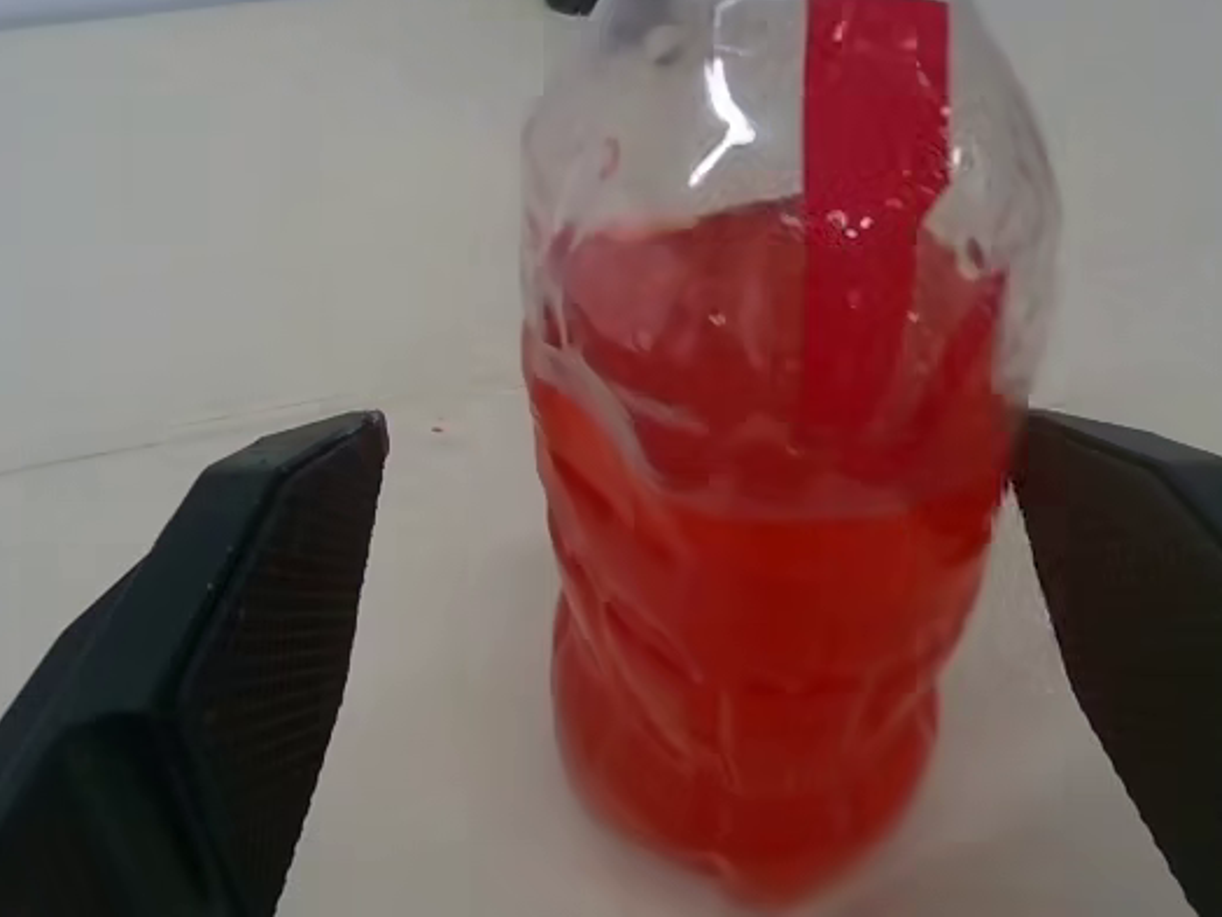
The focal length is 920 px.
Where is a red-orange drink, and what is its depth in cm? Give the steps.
Position in the image: (801, 689)
Opposite edges: (560, 565), (986, 536)
Span in the image = sqrt((986 - 560)**2 + (565 - 536)**2) = 427 px
Physical span ~ 4.9 cm
Depth = focal length * physical span / span in the image = 920 * 4.9 / 427 = 10.6 cm
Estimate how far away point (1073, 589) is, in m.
0.09
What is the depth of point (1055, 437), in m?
0.09
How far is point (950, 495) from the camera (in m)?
0.09
